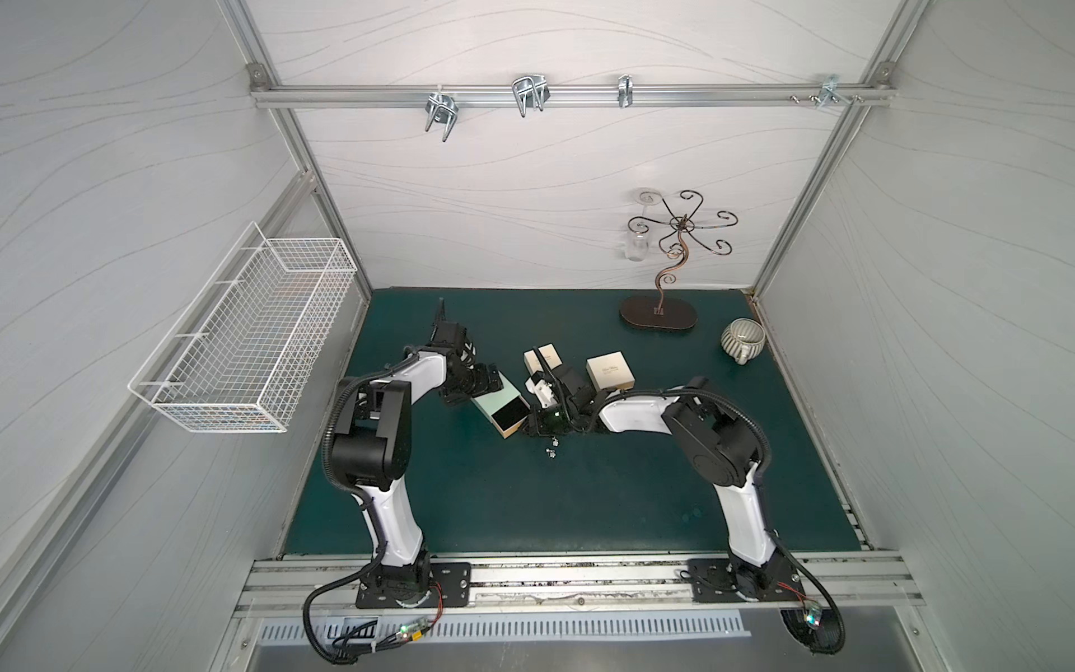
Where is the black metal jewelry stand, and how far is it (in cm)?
(677, 314), 117.3 cm
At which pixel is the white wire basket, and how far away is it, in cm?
(286, 299), 77.2 cm
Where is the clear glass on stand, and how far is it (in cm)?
(637, 237), 105.4 cm
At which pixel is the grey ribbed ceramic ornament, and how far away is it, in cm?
(744, 337), 110.9 cm
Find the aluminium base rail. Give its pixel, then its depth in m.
(637, 581), 0.768 m
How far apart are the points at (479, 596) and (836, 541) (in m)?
0.69
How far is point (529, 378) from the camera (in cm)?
93.4
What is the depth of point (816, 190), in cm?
99.4
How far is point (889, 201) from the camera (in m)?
0.81
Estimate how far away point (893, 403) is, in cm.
79.1
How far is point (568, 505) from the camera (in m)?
0.85
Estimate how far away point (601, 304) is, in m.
1.19
